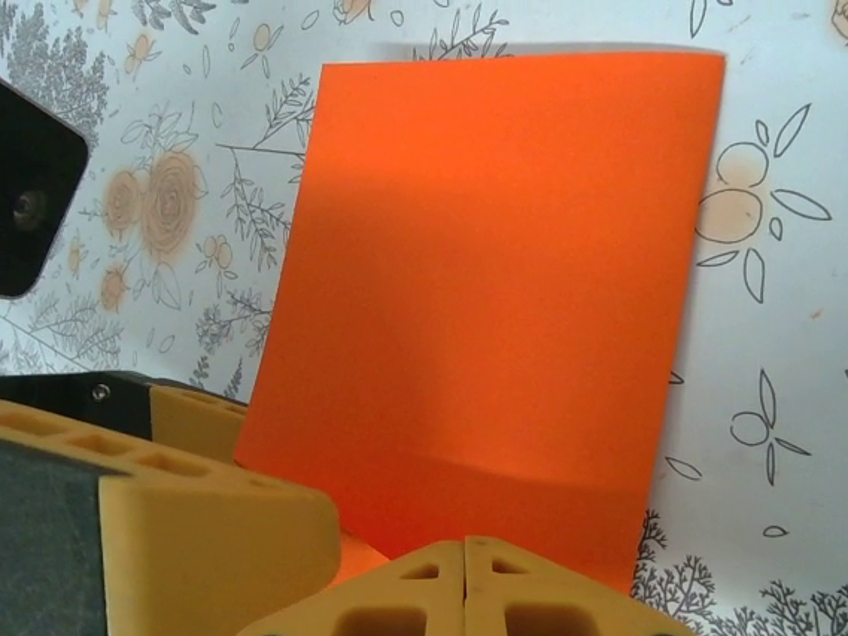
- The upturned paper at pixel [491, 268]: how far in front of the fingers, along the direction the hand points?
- 0.062 meters.
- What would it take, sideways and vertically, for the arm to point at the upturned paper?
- 0.006 meters right; 0.030 meters up.
